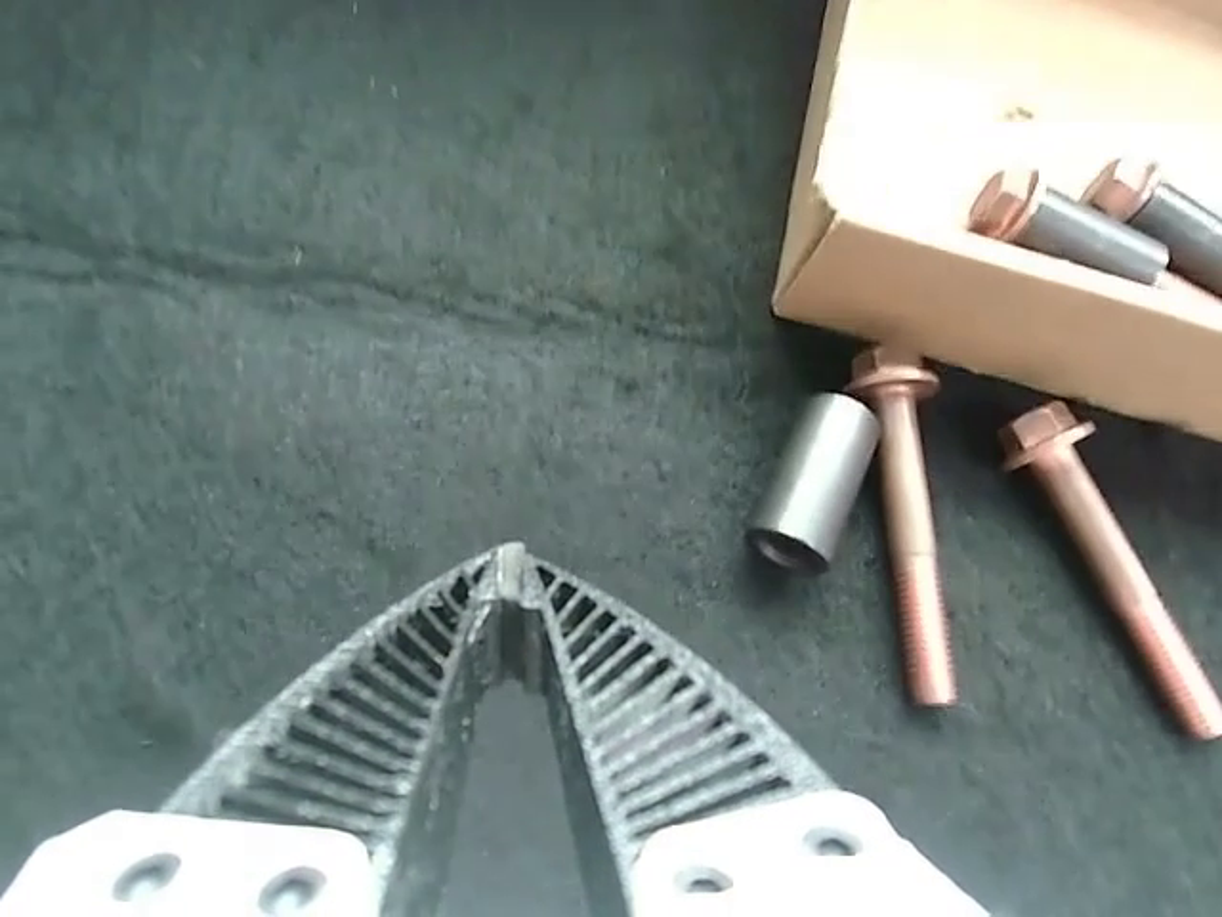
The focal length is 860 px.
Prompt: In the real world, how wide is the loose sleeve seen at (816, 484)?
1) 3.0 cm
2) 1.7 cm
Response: 2

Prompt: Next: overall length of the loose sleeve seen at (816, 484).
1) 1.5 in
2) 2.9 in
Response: 1

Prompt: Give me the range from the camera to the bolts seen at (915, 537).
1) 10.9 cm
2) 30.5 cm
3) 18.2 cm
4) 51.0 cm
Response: 3

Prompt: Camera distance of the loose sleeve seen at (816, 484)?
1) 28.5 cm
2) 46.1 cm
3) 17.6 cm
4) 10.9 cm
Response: 3

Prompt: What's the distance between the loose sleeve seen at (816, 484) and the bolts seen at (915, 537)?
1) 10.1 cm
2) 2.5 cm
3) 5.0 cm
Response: 2

